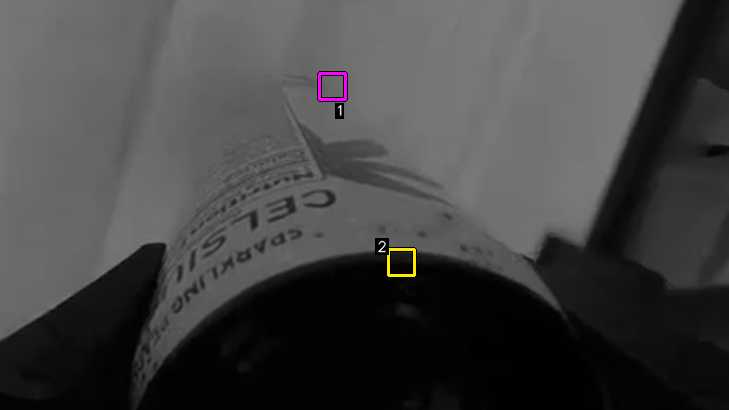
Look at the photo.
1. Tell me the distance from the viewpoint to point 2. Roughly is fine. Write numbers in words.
seven centimetres
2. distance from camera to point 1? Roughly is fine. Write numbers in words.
twenty-four centimetres
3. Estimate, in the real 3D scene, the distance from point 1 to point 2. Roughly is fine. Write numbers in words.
eighteen centimetres
